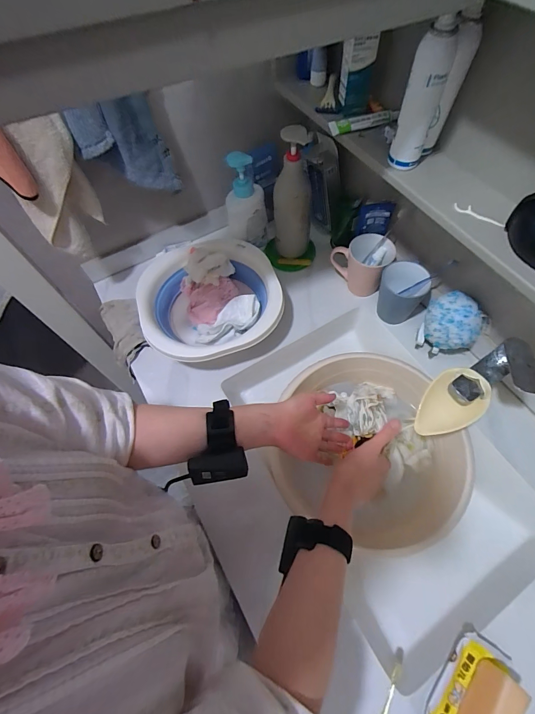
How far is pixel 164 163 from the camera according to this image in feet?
2.052

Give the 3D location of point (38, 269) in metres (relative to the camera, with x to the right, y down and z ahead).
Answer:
(-0.489, -0.185, 0.737)

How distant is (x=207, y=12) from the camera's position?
0.242 m

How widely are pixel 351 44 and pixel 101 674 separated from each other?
2.432 feet

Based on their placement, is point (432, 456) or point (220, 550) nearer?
point (220, 550)

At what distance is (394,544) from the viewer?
0.568 meters

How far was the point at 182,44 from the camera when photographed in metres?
0.254

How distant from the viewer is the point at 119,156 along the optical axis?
1.873 feet

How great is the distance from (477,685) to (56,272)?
101.9cm

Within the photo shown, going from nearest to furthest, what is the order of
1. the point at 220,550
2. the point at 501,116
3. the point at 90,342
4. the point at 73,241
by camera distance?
the point at 501,116 < the point at 220,550 < the point at 73,241 < the point at 90,342

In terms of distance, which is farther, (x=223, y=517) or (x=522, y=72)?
(x=223, y=517)

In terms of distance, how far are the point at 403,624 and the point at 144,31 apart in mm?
782

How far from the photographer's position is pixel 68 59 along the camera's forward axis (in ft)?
0.749

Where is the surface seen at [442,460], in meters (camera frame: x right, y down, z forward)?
(0.335, 0.199, 0.625)

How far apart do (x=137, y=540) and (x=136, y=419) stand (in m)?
0.139

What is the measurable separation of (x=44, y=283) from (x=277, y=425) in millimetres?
657

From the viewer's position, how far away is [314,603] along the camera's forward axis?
0.337 metres

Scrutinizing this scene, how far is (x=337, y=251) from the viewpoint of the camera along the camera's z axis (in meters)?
0.689

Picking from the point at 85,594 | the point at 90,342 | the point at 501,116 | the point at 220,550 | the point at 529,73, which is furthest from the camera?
the point at 90,342

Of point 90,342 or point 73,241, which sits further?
point 90,342

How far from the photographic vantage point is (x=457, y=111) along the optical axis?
0.459 meters

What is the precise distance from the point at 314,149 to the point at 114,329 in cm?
59.1

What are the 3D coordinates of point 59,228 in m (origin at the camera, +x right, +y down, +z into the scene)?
(-0.354, -0.217, 0.586)
